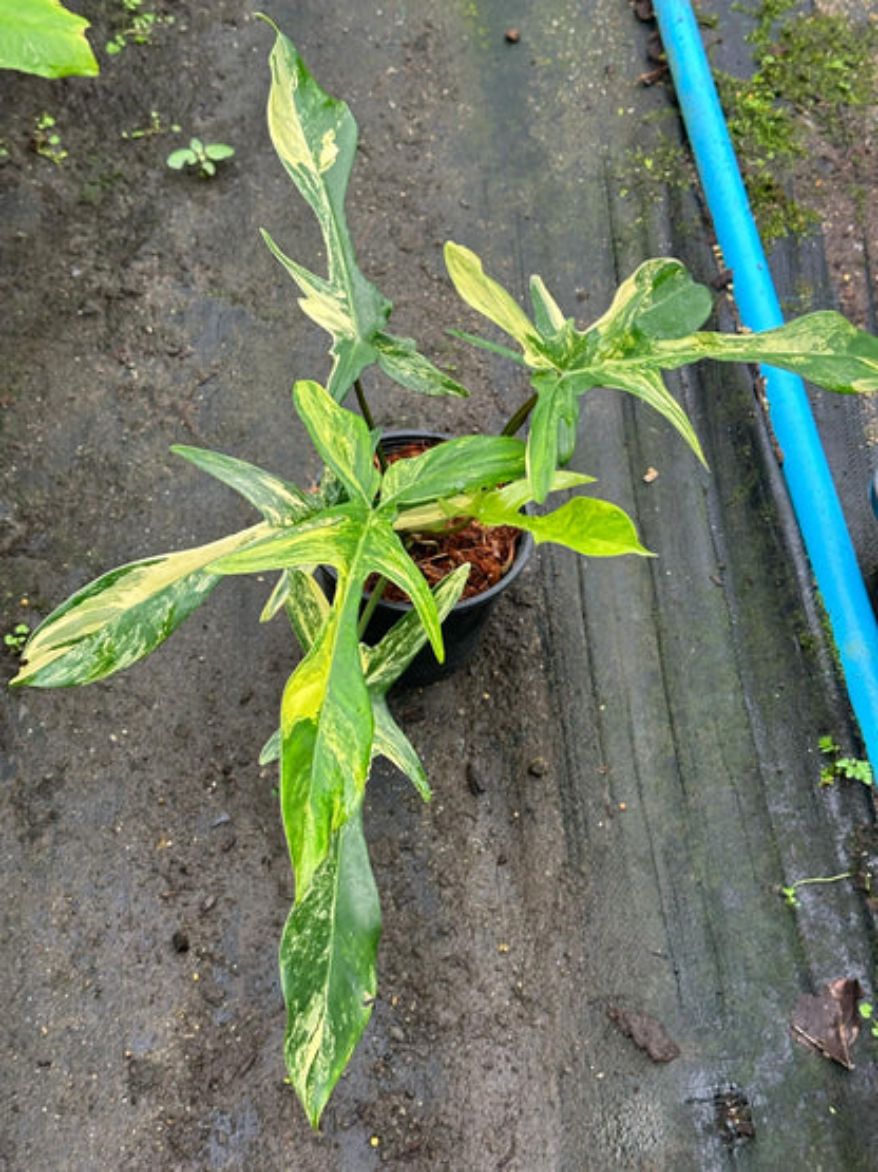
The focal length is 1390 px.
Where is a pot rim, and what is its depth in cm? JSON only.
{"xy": [486, 592], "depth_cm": 83.1}
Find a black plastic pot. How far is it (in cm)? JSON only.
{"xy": [459, 617], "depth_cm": 84.8}
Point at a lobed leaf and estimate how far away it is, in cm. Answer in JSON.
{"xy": [330, 968], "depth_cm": 67.9}
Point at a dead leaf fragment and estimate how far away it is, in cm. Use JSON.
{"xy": [830, 1021], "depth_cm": 86.1}
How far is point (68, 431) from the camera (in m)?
1.008
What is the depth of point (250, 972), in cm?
84.8
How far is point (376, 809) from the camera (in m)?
0.901
